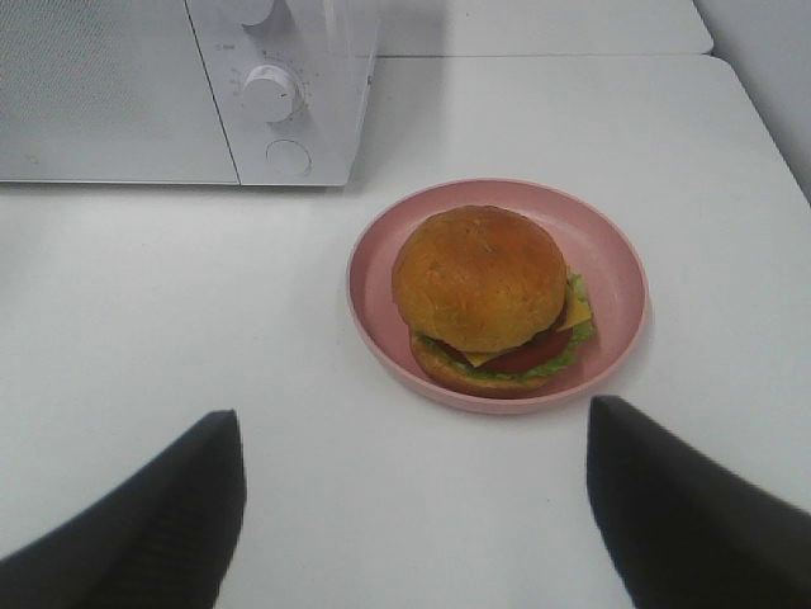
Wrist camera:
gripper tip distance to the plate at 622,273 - 37 cm
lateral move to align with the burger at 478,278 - right: 4 cm
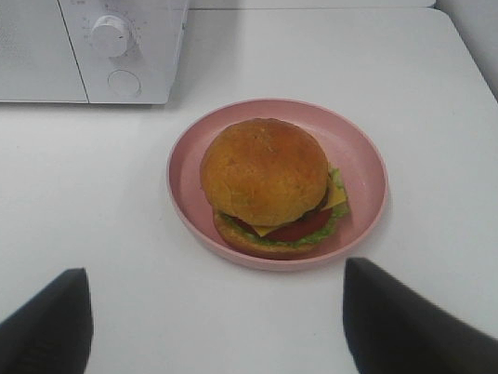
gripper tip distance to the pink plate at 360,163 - 38 cm
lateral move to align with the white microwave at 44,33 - left: 16 cm
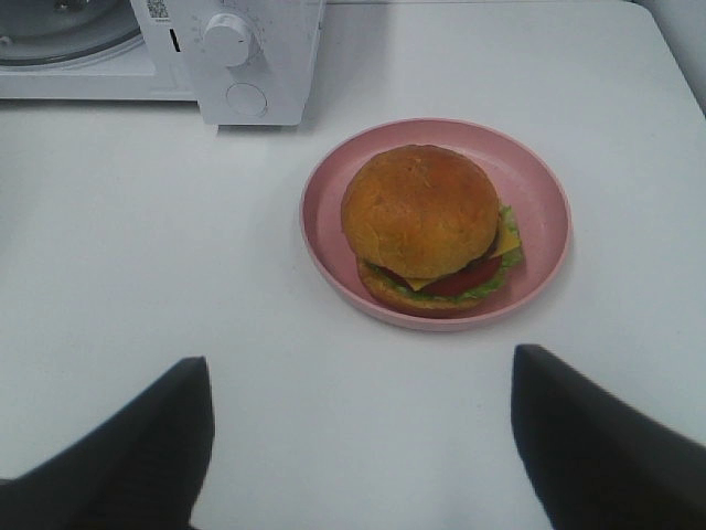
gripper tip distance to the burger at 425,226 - 23 cm
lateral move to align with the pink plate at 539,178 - right: 16 cm
